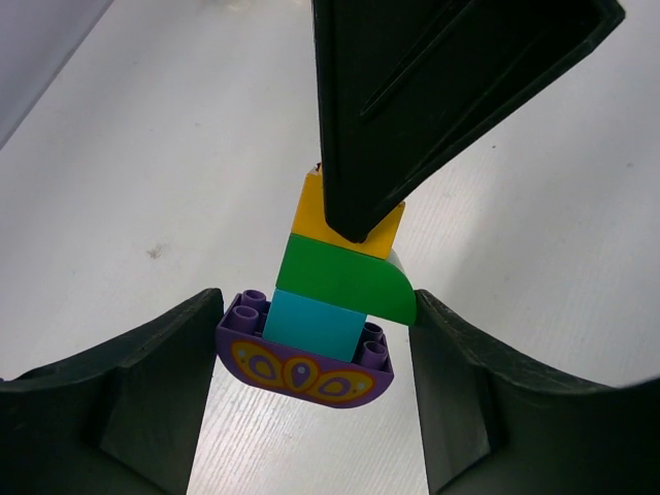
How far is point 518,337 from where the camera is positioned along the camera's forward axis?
30.4 cm

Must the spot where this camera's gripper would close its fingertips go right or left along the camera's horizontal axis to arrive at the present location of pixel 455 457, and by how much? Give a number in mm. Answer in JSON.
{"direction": "right", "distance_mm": 35}

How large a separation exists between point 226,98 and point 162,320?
0.37 m

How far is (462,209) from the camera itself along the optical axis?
341mm

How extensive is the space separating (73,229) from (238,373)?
0.36 metres

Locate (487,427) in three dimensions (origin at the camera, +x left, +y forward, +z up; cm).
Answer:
(-2.9, 7.3, -3.2)

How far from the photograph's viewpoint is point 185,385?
0.365 feet

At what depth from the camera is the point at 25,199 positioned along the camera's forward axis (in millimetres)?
432

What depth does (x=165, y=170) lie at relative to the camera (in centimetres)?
40.9

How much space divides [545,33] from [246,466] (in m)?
0.33

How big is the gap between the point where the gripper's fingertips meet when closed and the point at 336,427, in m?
0.20

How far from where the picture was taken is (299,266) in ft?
0.41

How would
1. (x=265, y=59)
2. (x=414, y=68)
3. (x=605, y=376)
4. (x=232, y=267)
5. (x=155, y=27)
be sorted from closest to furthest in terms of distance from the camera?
(x=414, y=68), (x=605, y=376), (x=232, y=267), (x=265, y=59), (x=155, y=27)

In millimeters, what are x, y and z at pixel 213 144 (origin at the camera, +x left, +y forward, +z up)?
(114, 408, 111)

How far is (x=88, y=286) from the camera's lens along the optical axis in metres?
0.39

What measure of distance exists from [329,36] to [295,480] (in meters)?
0.31

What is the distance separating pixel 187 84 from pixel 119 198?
0.14 meters

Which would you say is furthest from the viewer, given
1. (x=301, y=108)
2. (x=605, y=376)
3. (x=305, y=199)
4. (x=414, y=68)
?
(x=301, y=108)

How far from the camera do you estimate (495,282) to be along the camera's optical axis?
0.32m

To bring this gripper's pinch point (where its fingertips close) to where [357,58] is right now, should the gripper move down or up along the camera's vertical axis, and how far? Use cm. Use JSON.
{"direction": "up", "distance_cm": 6.0}

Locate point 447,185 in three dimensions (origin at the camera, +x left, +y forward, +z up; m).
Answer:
(-0.105, 0.350, 0.060)

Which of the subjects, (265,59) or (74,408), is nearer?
(74,408)

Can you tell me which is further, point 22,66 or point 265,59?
point 22,66

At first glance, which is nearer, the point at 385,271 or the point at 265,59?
the point at 385,271

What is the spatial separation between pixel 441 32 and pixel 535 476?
8.6 cm

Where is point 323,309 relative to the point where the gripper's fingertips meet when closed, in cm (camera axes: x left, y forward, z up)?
(-0.5, -2.0, -0.1)

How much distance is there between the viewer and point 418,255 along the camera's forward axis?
1.104ft
